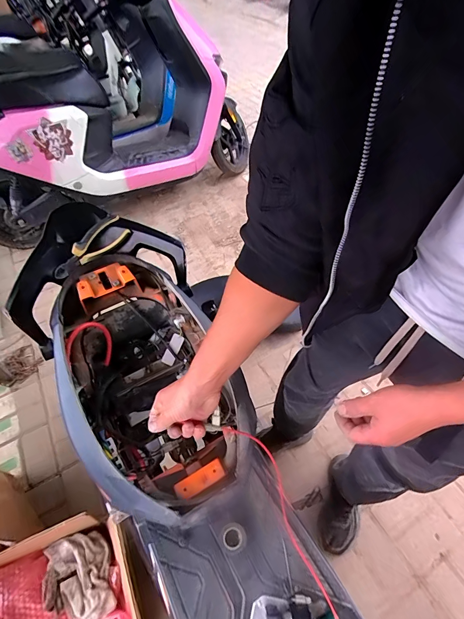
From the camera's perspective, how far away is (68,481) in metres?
1.050

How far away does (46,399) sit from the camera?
123.8 cm

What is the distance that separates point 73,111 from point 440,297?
1856 millimetres

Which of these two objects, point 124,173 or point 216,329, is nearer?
point 216,329

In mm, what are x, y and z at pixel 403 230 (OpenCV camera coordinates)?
(123, -57, 234)

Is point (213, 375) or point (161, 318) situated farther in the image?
point (161, 318)

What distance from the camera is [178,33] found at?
5.578 ft

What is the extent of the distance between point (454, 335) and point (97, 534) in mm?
859

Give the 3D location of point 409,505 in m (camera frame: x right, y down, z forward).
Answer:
(0.525, 0.579, 0.963)

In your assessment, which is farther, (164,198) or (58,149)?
(164,198)

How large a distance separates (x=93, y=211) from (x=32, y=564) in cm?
81.2

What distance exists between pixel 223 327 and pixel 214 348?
0.034m

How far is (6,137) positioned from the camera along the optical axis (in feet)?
4.779

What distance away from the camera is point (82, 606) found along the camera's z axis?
2.242 feet

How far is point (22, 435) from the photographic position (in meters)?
1.155

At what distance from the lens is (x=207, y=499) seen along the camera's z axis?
0.562m

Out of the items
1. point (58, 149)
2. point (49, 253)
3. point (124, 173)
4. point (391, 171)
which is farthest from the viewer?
point (124, 173)

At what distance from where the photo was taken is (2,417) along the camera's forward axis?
1.195m

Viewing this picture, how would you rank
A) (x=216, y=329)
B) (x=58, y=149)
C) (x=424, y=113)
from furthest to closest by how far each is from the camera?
(x=58, y=149) > (x=216, y=329) > (x=424, y=113)

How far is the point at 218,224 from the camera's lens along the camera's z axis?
1984 mm

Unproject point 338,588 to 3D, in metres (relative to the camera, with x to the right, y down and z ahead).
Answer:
(0.207, 0.541, 0.632)

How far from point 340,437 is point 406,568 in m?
0.360

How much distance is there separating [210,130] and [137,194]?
0.576 metres
